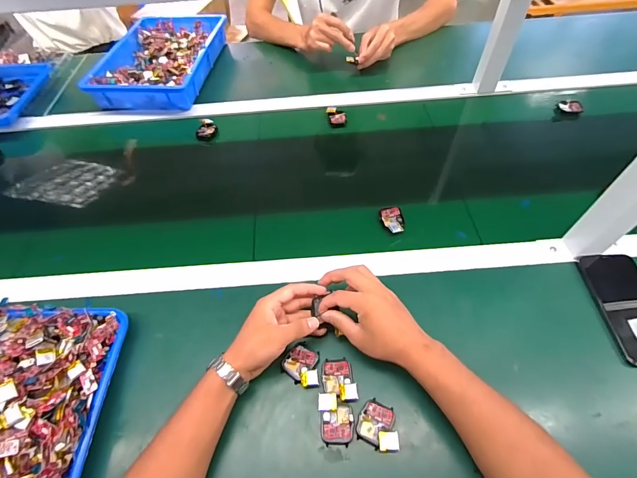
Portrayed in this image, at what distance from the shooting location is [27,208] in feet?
3.870

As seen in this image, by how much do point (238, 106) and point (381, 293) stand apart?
0.581 meters

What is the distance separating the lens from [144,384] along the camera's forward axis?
18.07 inches

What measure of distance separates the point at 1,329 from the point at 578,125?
103.6cm

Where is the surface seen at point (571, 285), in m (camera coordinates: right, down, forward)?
(0.362, 0.066, 0.502)

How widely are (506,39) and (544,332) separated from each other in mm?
551

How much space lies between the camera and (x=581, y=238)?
1.657ft

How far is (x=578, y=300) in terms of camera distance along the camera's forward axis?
1.597 ft

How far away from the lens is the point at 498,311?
1.579ft

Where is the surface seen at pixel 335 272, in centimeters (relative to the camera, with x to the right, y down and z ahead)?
(2.2, 4.3, 44.6)

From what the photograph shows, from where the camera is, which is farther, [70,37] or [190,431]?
[70,37]

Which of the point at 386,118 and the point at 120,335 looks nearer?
the point at 120,335

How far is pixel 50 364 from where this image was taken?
0.421m

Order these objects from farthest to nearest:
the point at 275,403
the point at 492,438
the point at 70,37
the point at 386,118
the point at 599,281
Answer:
the point at 70,37 → the point at 386,118 → the point at 599,281 → the point at 275,403 → the point at 492,438

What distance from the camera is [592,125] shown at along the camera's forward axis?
704mm

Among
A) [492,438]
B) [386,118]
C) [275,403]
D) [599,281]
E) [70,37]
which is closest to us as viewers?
[492,438]

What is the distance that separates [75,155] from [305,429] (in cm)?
139.1

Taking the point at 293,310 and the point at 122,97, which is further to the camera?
the point at 122,97

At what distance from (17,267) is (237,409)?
1259mm

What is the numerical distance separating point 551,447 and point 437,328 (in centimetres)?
18.1

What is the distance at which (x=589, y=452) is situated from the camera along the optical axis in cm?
39.0

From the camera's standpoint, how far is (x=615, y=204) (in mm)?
447

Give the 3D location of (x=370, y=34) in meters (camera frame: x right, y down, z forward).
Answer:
(0.120, -0.477, 0.817)
